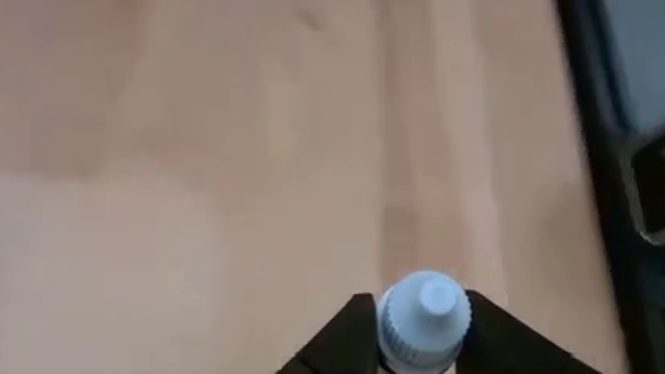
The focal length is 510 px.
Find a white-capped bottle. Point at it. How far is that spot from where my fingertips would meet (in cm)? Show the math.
Where the fingertips would meet: pixel (408, 319), depth ~ 11.0 cm
White-capped bottle: pixel (422, 324), depth ~ 8.6 cm
Forward = object depth - fingertip depth = 8.6 - 11.0 = -2.4 cm
Right of the fingertips ~ 0.0 cm
Down from the fingertips ~ -0.3 cm
Straight-line distance = sqrt(forward**2 + right**2 + down**2) = sqrt((-2.4)**2 + 0.0**2 + (-0.3)**2) = 2.4 cm
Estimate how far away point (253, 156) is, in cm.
18.1
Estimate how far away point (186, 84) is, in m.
0.185
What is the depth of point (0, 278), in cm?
14.5
